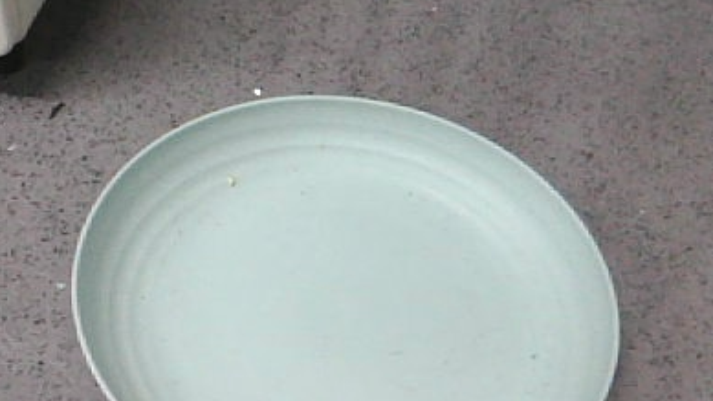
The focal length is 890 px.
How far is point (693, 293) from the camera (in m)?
0.384
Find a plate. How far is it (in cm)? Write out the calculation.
Position in the image: (341, 303)
Opposite edges: (74, 263), (615, 357)
Size in the image = √((615 − 74)² + (357 − 263)²) = 549 px
Actual size ≈ 20.1 cm
Depth = focal length × actual size / size in the image = 890 × 20.1 / 549 = 32.6 cm
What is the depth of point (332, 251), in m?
0.375
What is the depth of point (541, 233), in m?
0.374
